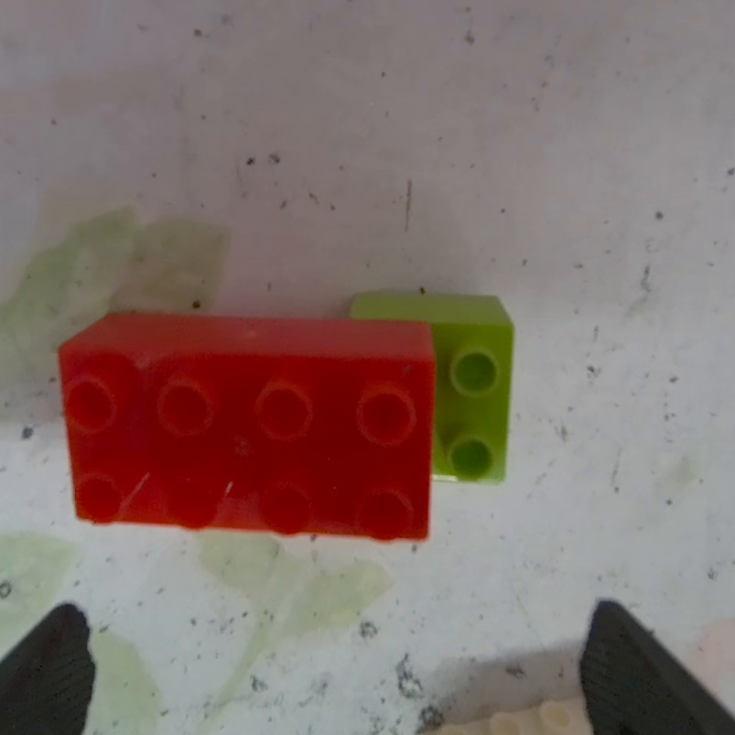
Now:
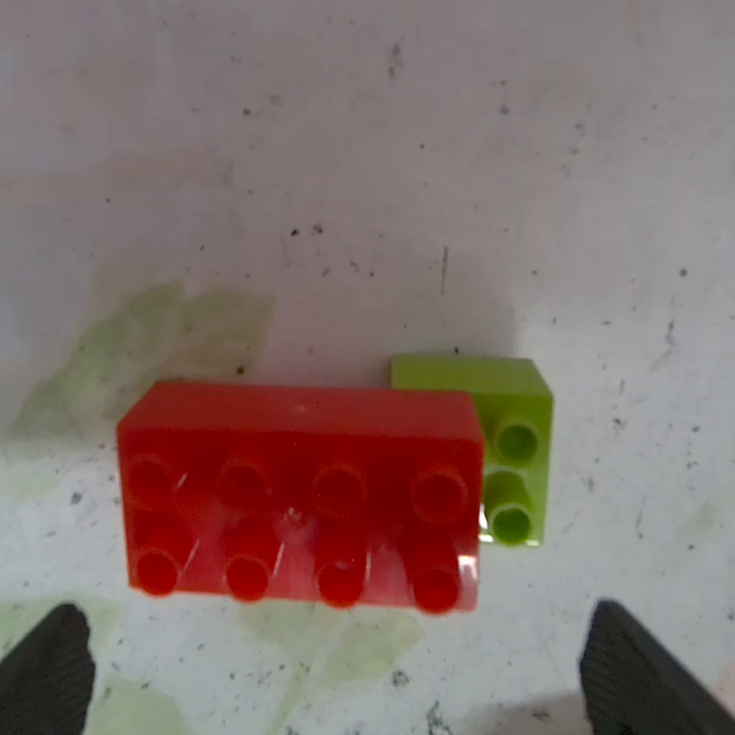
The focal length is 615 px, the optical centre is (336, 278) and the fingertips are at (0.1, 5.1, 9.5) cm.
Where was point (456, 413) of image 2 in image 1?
[409, 338]
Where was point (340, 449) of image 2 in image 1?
[285, 370]
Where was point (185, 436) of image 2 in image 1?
[125, 357]
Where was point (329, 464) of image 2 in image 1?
[272, 384]
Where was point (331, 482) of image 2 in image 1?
[275, 403]
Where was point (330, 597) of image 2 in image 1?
[278, 524]
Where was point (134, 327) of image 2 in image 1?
[83, 256]
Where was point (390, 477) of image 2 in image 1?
[336, 398]
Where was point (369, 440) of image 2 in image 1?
[315, 361]
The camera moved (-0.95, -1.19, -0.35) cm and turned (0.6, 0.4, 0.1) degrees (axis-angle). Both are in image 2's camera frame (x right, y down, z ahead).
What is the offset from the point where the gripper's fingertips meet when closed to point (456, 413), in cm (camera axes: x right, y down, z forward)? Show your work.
Match in image 1: (409, 338)
Lens distortion: small, but non-square pixels can throw off triangulation
Estimated depth: about 11.4 cm
Right of the camera: about 2.2 cm
Down from the camera: about 2.3 cm
Offset = (right, down, depth) - fingertips = (2.2, 2.3, 11.4) - (0.1, 5.1, 9.5) = (2.1, -2.8, 1.9) cm
Would closing now pinch that exact spot? no
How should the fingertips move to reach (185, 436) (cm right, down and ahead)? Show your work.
Match in image 1: (125, 357)
Lens distortion: small
Corrected for the turn = (125, 357) rotated by (-0.6, -0.4, -0.1) degrees = (120, 364)
Disparity in y = 364 - 436 = -72 px
Pixels from centre = 364 - 278 = 86 px
Depth = (focal length * move down - pixels from centre * move ahead) / disparity = (615 * (-1.19) - 86 * (-0.35)) / (-72) = (-731.85 - (-30.1)) / (-72) = -701.75 / (-72) = 9.7 cm
Right of the camera: about -2.4 cm
Down from the camera: about 2.3 cm
Offset = (right, down, depth) - fingertips = (-2.4, 2.3, 9.7) - (0.1, 5.1, 9.5) = (-2.5, -2.8, 0.2) cm
Would closing now pinch that exact spot? no
